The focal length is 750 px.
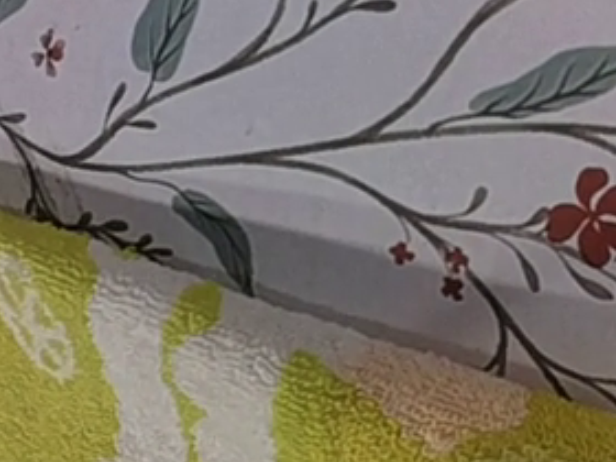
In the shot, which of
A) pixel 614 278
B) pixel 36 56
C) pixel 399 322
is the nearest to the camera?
pixel 614 278

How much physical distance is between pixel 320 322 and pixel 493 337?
30 millimetres

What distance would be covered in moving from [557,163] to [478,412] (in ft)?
0.13

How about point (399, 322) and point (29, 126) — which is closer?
point (399, 322)

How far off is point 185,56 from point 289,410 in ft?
0.23

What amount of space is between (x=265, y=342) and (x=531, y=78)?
0.06m

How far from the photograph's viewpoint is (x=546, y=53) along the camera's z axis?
0.11 metres

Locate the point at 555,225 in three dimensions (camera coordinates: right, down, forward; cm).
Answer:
(3.9, -0.1, 11.4)

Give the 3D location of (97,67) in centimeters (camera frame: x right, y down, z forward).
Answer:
(-4.6, -3.5, 15.7)

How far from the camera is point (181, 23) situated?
0.14m

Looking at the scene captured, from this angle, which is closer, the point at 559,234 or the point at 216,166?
the point at 559,234

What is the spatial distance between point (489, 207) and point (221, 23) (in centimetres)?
6.2

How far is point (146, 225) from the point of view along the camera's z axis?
0.16 metres

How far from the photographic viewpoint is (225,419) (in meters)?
0.14

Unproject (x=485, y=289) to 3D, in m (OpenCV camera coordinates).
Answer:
(0.029, 0.010, 0.122)

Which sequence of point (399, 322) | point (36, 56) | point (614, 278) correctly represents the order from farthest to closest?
1. point (36, 56)
2. point (399, 322)
3. point (614, 278)

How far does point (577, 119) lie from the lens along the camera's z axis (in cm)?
10.9

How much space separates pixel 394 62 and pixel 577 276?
0.05 metres

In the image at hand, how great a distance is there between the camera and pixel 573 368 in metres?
0.12

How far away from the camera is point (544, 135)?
4.40 inches

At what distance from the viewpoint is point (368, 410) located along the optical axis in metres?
0.12

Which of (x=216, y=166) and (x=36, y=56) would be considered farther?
(x=36, y=56)

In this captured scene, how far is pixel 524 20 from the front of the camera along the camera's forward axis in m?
0.11
